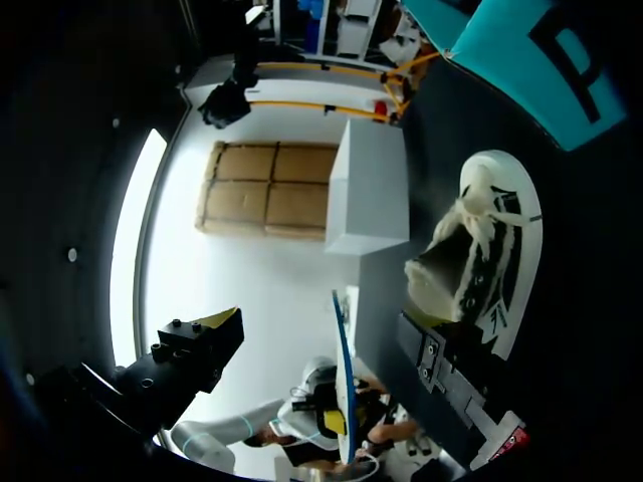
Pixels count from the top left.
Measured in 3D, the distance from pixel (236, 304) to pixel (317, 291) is 65 centimeters.
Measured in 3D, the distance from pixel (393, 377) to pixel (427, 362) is 42 centimeters.
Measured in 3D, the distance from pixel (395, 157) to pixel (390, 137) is 6 centimeters.
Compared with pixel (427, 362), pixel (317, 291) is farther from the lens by 151 centimeters.
